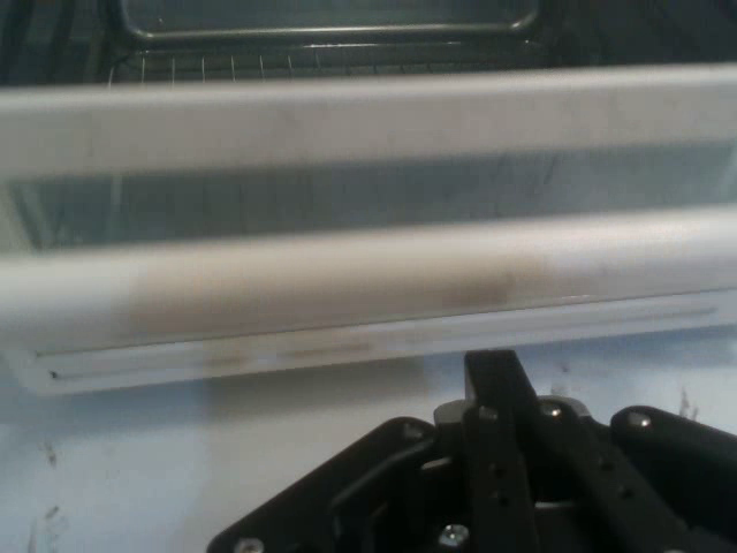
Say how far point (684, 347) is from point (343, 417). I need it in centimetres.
Somewhere around 24 cm.
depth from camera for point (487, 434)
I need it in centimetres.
Approximately 12 cm.
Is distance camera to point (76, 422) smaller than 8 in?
No
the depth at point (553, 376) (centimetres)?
About 45 cm from the camera.
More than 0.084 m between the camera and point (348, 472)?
Yes
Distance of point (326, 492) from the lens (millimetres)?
113 mm from the camera.
